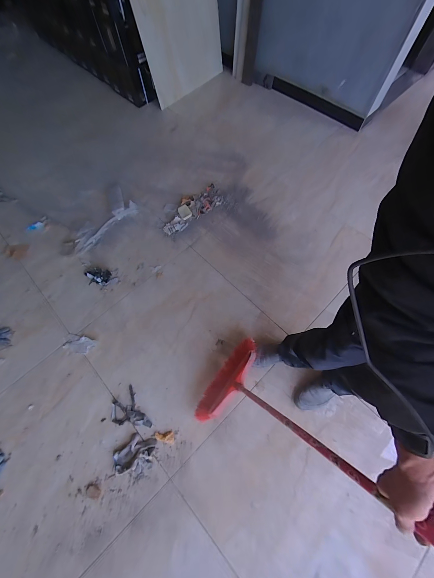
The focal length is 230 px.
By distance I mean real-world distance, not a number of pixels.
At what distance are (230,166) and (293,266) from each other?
82.8 centimetres

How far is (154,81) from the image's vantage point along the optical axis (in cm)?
151.4

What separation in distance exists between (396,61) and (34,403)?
241.5 cm

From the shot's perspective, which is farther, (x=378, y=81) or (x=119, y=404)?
(x=378, y=81)

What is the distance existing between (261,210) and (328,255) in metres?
0.47

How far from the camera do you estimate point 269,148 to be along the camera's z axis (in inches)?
61.05

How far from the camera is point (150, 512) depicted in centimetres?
85.9

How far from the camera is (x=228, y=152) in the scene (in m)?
1.58

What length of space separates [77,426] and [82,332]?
39.4 cm

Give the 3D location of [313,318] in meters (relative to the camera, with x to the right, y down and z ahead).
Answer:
(0.462, 0.141, 1.123)

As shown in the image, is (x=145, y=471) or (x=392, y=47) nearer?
(x=145, y=471)

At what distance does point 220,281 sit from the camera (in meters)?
1.26

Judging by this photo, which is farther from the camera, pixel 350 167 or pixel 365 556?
pixel 350 167

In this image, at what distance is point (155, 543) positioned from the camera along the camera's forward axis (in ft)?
2.71

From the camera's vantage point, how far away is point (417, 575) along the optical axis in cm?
78.4

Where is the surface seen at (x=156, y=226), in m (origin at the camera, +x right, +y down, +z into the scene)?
(-0.345, -0.357, 1.332)

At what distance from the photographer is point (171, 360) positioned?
1.10 metres

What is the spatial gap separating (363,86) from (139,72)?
4.470 feet

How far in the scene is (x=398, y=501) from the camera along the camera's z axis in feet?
1.10

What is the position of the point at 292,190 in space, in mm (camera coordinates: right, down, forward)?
(473, -615, 1460)

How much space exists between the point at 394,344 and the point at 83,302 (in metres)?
1.24
